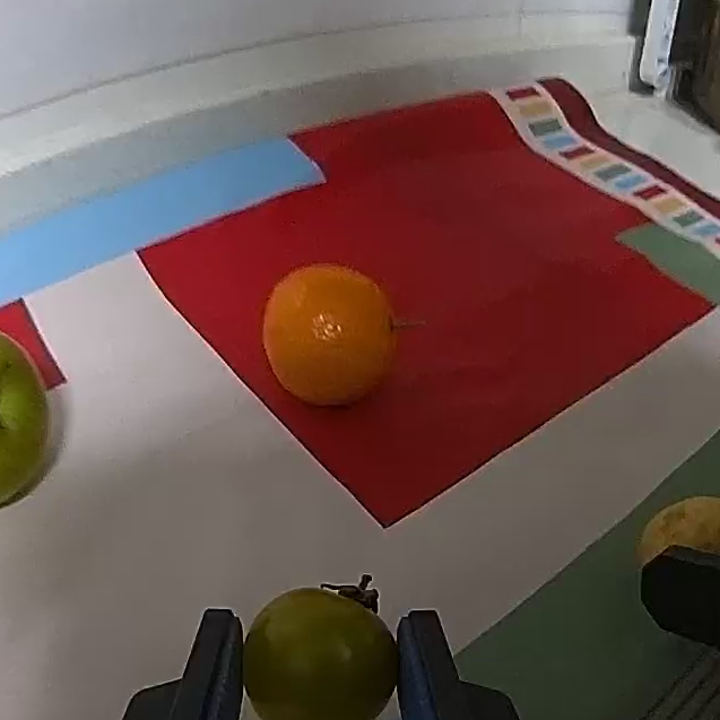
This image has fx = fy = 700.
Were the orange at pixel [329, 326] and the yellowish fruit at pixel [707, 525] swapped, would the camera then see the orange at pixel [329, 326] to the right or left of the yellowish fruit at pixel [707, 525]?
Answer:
Right.
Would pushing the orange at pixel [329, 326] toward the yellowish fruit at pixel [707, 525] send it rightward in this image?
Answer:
Yes.
